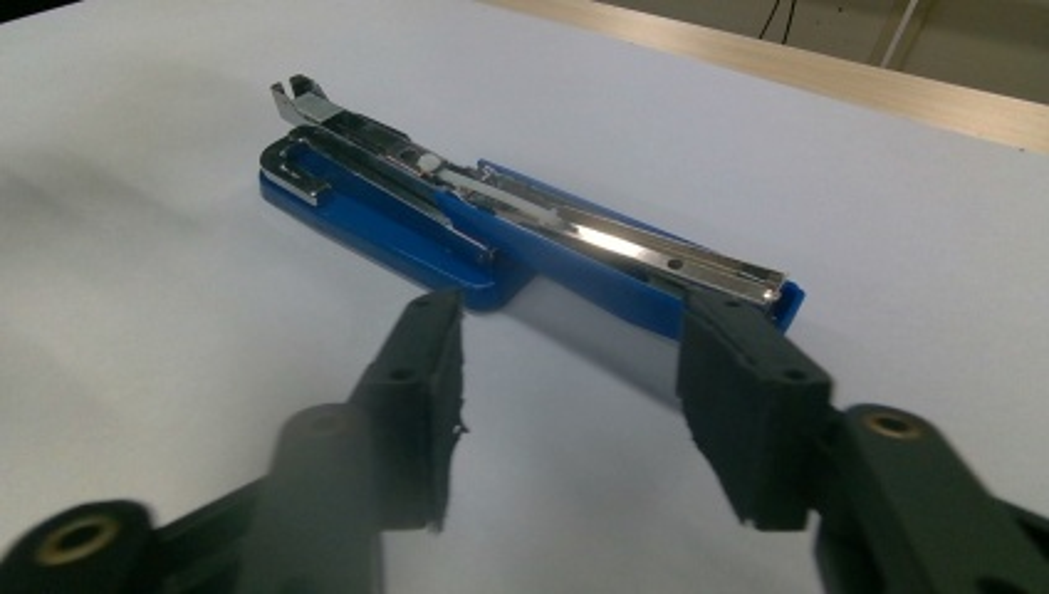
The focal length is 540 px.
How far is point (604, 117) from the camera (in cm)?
26.6
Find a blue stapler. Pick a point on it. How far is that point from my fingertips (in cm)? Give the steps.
Where the fingertips would meet: pixel (566, 327), depth ≈ 11.2 cm
Blue stapler: pixel (471, 228), depth ≈ 17.9 cm
Forward = object depth - fingertip depth = 17.9 - 11.2 = 6.7 cm
Right of the fingertips ≈ -2.6 cm
Down from the fingertips ≈ -2.9 cm
Distance = √(forward² + right² + down²) = √(6.7² + (-2.6)² + (-2.9)²) = 7.7 cm
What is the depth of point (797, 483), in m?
0.07
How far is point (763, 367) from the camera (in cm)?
7.2
